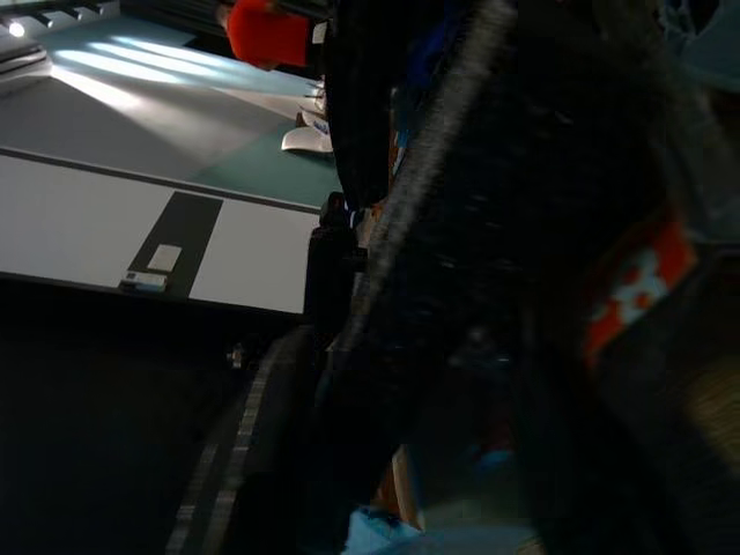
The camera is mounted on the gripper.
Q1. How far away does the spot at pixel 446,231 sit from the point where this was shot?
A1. Approx. 7.6 cm.

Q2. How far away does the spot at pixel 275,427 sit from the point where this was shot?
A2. Approx. 7.0 cm.

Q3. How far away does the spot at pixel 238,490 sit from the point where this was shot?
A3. Approx. 6.4 cm.

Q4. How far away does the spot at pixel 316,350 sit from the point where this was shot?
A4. Approx. 8.9 cm.

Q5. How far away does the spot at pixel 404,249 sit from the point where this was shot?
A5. Approx. 7.8 cm.

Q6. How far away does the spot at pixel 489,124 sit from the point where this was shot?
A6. Approx. 7.1 cm.

